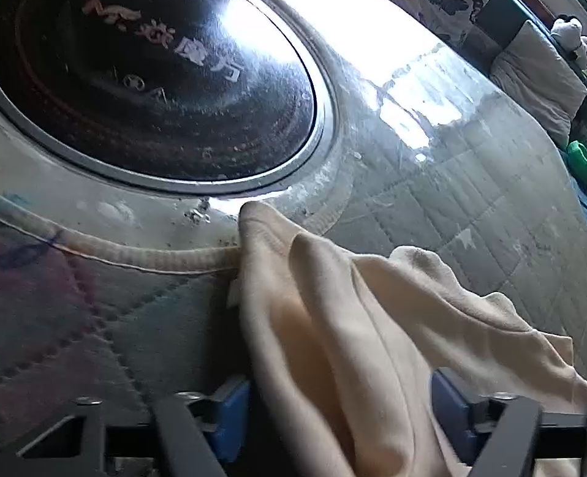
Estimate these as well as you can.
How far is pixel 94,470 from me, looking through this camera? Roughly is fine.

65 millimetres

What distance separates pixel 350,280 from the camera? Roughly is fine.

176 millimetres

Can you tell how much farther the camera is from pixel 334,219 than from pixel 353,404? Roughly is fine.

106 millimetres

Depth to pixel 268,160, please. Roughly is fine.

253 millimetres

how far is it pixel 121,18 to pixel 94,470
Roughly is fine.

265 millimetres

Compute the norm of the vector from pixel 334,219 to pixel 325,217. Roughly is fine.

7 millimetres

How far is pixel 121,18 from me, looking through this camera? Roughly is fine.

248 millimetres

